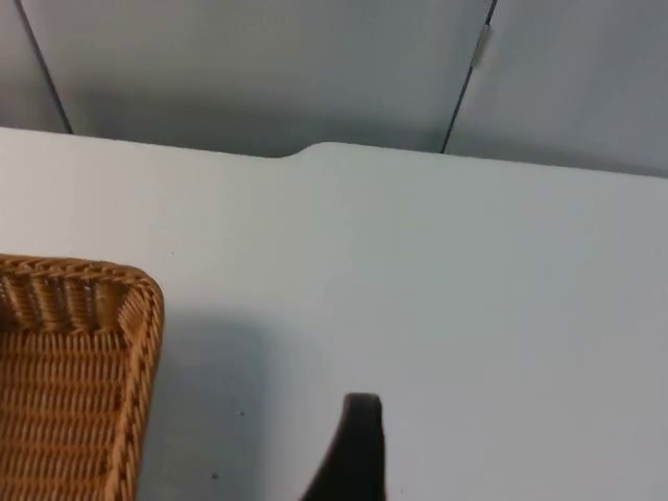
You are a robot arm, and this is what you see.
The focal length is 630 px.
**Which is nearest the camera out of the basket at pixel <136, 346> and the point at <71, 164>?**
basket at pixel <136, 346>

**Check whether the point at <151, 485> lies at a greater depth than the point at <479, 242>.**
Nope.

**More than 0.32 metres between the camera and the point at <211, 135>?**
Yep.

**Give the 3D distance separating the point at <151, 485> and the basket at pixel <136, 346>. In m, please. Just the number.**
0.102

**How far away does the point at <361, 384> sit from the point where this was shot? In m, please. Just the number.**
0.515

